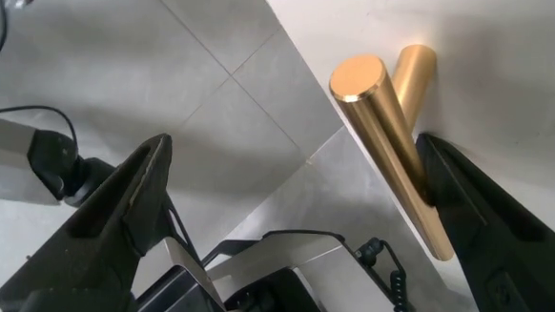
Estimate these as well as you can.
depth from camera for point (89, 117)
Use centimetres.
Looks like 60.4 centimetres.
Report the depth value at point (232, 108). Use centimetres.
Roughly 70.8 centimetres.
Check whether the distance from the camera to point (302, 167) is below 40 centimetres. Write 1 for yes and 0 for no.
0
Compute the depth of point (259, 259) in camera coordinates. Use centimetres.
78.4 centimetres, roughly.
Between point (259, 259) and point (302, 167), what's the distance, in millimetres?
My estimate is 287 millimetres.
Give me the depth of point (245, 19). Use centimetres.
About 59.0 centimetres from the camera.
